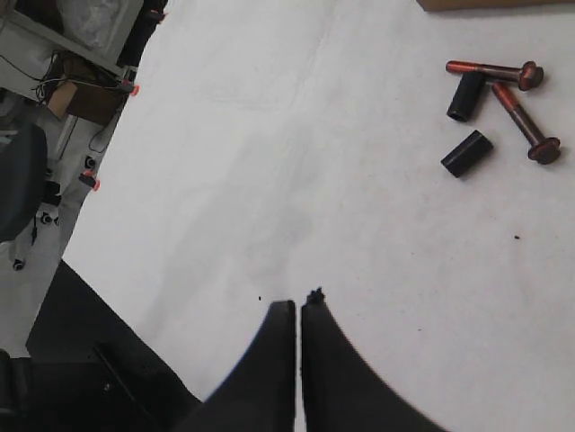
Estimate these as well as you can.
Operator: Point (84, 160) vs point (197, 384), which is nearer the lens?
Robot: Point (197, 384).
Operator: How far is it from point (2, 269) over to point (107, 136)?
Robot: 1.32 metres.
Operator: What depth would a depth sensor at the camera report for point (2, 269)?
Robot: 3.13 metres.
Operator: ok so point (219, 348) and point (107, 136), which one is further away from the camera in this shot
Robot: Point (107, 136).
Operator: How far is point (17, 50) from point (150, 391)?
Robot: 2.85 metres.
